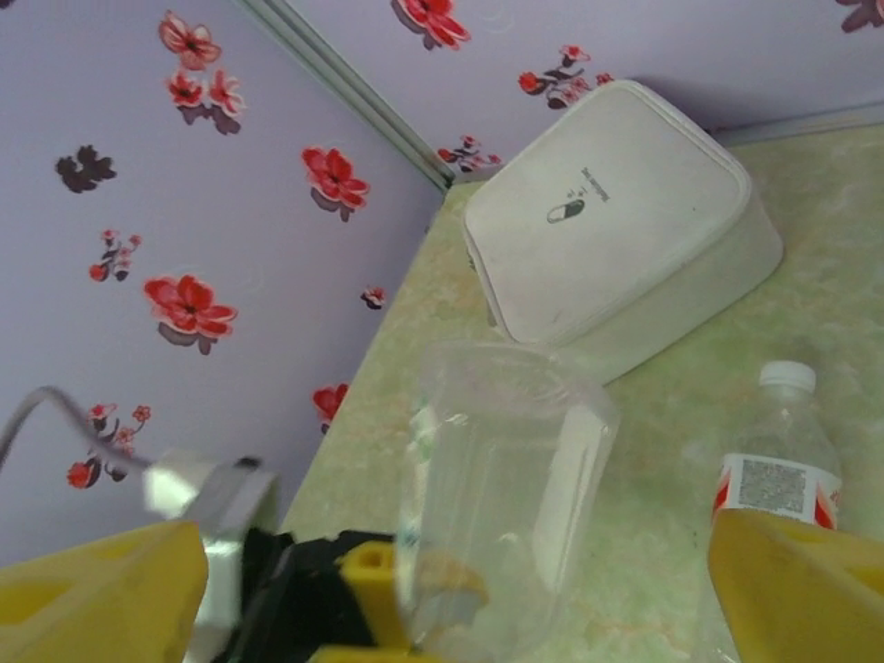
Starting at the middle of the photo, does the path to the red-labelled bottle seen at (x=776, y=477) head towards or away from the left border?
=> Away from
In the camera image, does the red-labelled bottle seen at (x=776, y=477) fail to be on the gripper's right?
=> No
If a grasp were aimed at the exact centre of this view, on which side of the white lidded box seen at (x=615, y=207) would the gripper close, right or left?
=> Left
